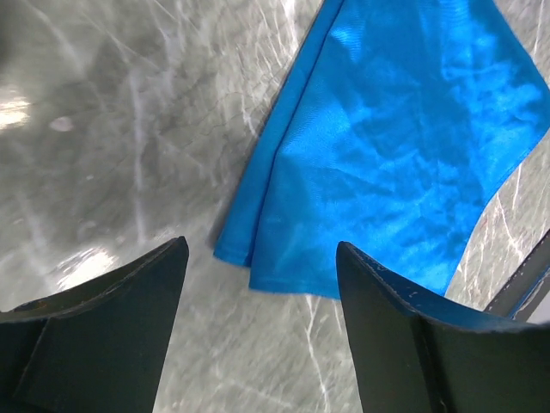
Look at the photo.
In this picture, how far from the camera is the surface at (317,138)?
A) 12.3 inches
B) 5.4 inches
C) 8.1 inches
C
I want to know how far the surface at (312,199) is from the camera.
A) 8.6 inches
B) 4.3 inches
A
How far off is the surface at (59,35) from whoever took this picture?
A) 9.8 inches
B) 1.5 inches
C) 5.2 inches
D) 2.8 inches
C
